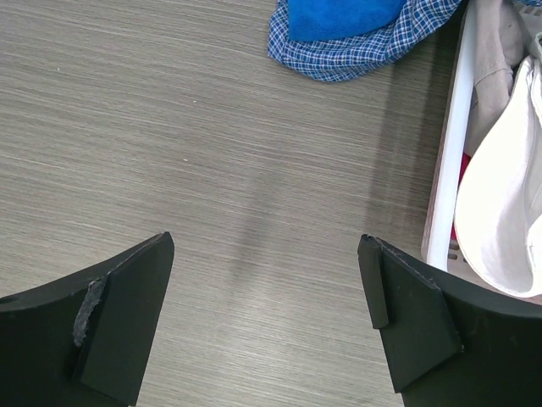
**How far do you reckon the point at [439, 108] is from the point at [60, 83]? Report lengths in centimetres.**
40.7 cm.

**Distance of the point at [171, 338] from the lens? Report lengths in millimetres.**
318 mm.

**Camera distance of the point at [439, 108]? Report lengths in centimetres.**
35.0 cm.

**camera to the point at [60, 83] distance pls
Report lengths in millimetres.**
354 mm.

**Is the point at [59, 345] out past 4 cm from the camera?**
Yes.

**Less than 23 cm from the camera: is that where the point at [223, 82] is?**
No.

